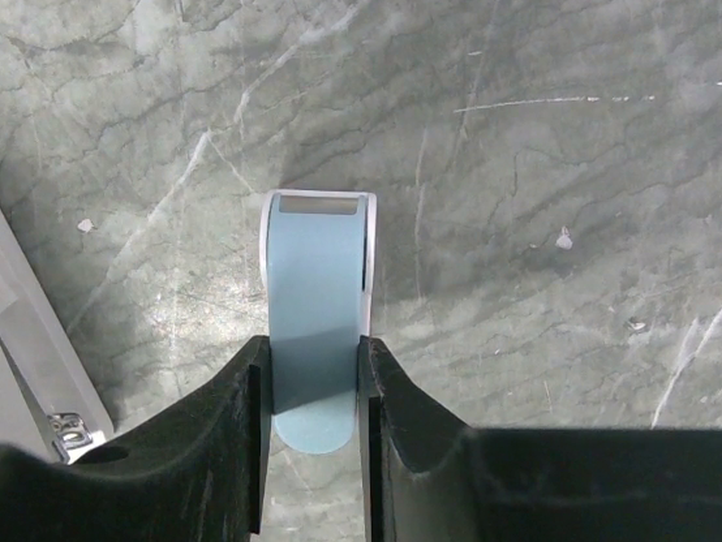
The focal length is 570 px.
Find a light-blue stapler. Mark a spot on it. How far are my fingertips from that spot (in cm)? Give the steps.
Where the fingertips would meet: pixel (319, 352), depth: about 14.9 cm
Light-blue stapler: pixel (316, 271), depth: about 13.4 cm
Ahead = object depth - fingertip depth = 13.4 - 14.9 = -1.5 cm
Right of the fingertips: about 0.0 cm
Down from the fingertips: about -2.1 cm
Distance = sqrt(ahead^2 + right^2 + down^2) = sqrt((-1.5)^2 + 0.0^2 + (-2.1)^2) = 2.6 cm
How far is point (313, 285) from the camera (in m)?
0.13
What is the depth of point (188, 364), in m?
0.18
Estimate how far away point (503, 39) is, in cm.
13.4
